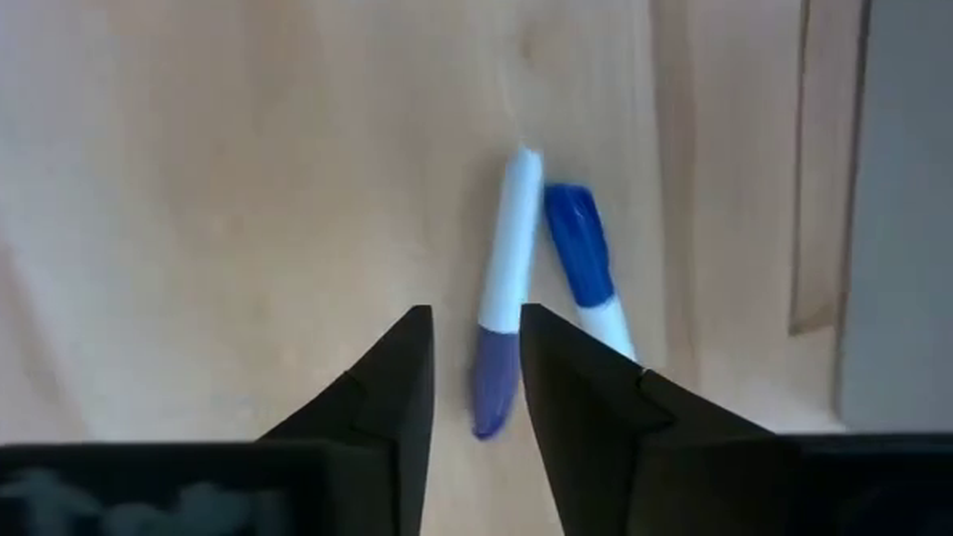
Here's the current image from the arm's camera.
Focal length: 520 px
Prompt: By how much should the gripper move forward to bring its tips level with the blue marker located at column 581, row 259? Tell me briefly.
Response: Estimated 3.9 cm.

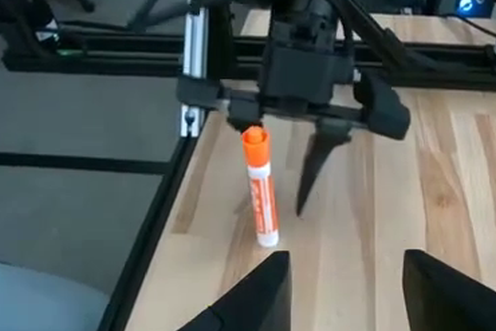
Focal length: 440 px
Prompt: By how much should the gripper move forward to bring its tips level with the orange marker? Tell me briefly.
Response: Estimated 20.7 cm.

